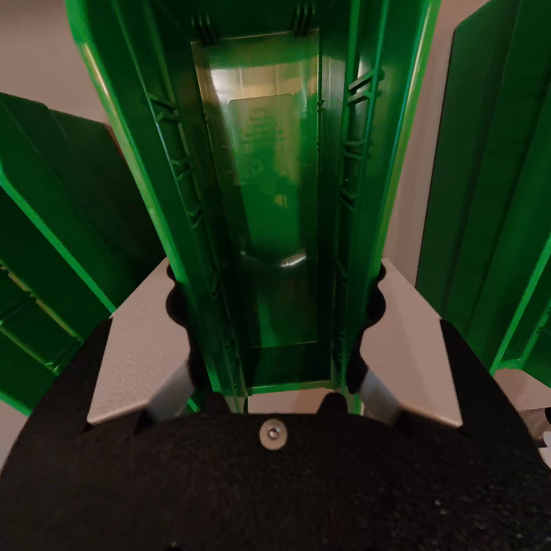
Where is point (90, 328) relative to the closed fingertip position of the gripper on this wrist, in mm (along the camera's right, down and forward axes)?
(-158, 60, 45)

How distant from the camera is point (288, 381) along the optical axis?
218mm

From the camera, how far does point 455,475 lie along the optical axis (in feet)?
0.153

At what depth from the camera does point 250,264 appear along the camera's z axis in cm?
19.3

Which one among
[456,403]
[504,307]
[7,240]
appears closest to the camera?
[456,403]

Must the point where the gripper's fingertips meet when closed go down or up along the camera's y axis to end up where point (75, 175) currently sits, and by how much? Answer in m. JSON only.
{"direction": "up", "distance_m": 0.035}

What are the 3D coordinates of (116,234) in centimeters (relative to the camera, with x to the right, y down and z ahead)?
(-9.0, -2.3, 13.0)

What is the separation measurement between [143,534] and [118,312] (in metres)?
0.068

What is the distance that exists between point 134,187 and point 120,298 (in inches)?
3.75

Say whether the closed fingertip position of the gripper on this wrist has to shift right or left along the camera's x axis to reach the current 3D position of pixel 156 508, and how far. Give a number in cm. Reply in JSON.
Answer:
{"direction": "left", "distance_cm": 2.1}

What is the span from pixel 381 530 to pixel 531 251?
140mm

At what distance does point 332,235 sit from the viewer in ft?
0.489

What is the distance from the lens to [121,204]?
0.145 metres

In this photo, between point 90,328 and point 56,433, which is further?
point 90,328

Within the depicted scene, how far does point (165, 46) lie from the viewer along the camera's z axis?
0.330ft

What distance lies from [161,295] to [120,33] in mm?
90

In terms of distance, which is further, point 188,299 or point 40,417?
point 188,299

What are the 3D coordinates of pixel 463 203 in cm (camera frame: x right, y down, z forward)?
(12.5, -4.7, 15.3)

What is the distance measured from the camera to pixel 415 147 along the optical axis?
0.173m

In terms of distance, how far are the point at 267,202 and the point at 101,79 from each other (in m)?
0.111

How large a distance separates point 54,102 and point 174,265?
0.153 meters

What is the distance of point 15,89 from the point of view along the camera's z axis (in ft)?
0.478

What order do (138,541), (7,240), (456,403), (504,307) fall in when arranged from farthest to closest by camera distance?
(7,240)
(504,307)
(456,403)
(138,541)

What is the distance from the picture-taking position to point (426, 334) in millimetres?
79

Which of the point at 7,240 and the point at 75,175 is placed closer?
the point at 75,175

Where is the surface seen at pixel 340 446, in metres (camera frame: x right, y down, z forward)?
(0.014, 0.036, 0.048)

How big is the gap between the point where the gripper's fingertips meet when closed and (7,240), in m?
0.180
